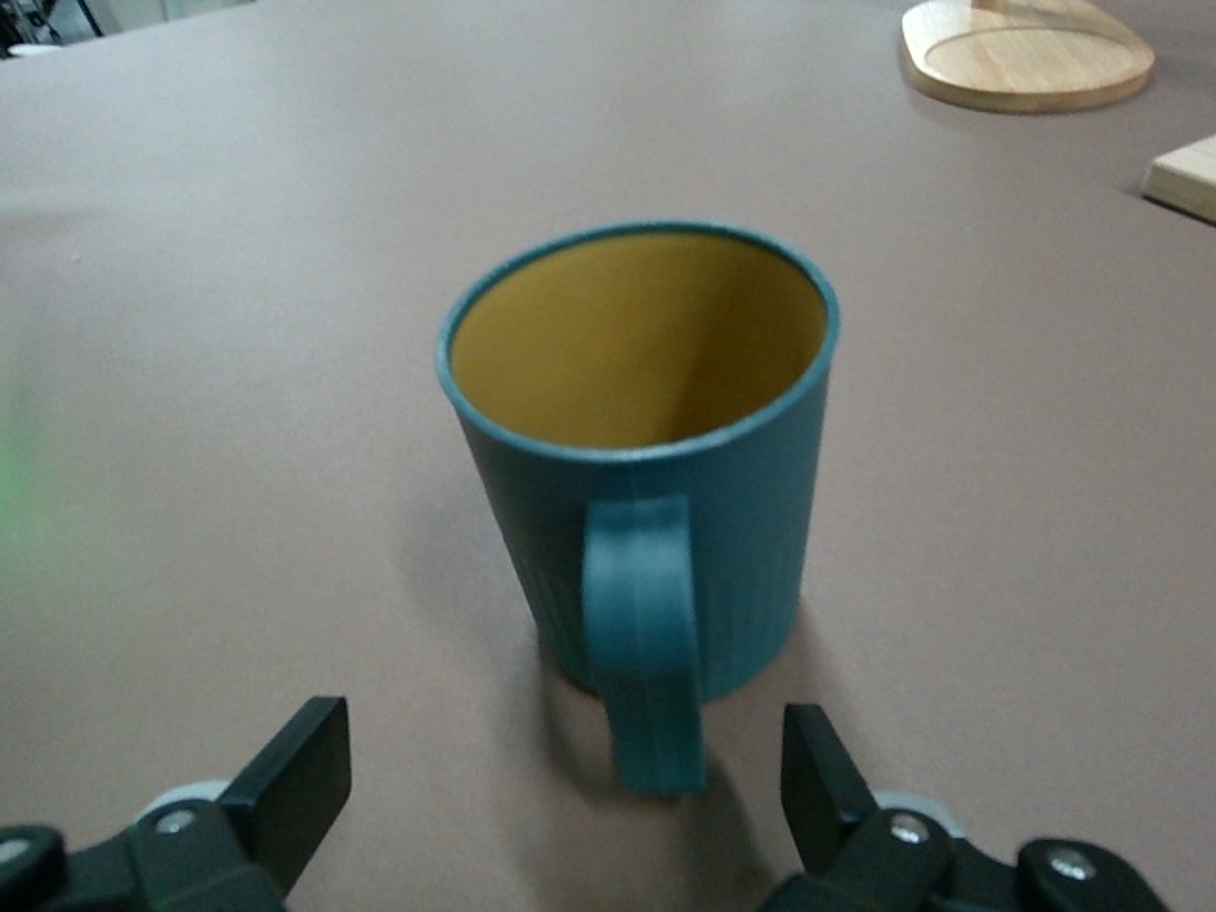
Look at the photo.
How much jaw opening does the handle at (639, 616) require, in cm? 1.7
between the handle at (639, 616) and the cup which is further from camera cup
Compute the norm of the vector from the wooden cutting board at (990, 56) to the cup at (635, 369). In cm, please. 42.5
